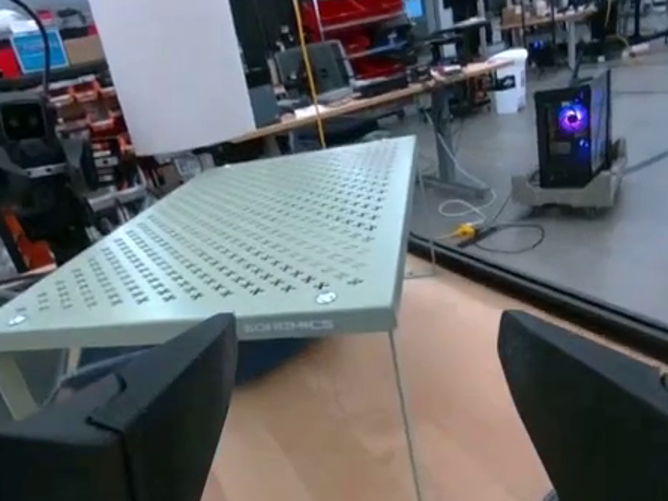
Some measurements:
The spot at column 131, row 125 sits 561 millimetres from the camera.
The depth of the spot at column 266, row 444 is 353 millimetres.
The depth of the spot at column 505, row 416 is 335 millimetres.
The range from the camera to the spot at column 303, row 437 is 353 millimetres.
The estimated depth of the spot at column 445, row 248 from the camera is 557 millimetres.
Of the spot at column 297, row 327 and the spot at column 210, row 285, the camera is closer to the spot at column 297, row 327.
